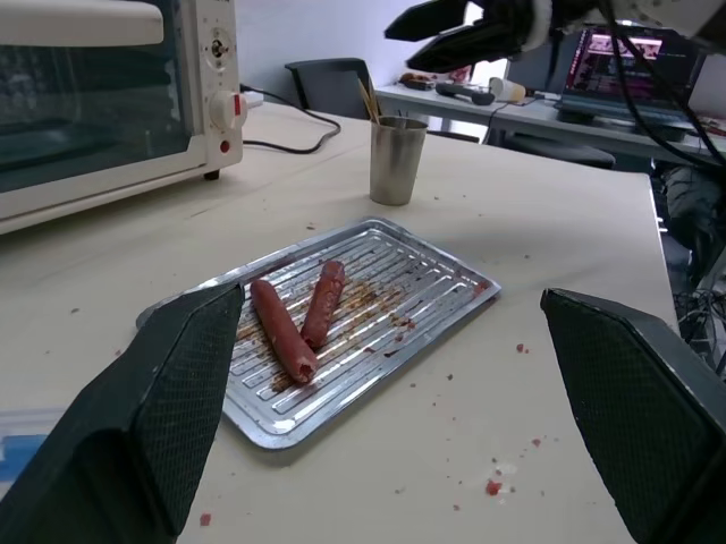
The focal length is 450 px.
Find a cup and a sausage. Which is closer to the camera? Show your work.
Cup: at (397, 138), depth ≈ 47.2 cm
Sausage: at (296, 356), depth ≈ 24.6 cm
Comparison: 24.6 < 47.2
Closer to the camera: sausage
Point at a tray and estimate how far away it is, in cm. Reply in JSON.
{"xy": [406, 291], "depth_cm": 33.0}
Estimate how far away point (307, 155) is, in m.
0.630
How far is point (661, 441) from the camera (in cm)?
6.4
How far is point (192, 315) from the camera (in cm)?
7.6
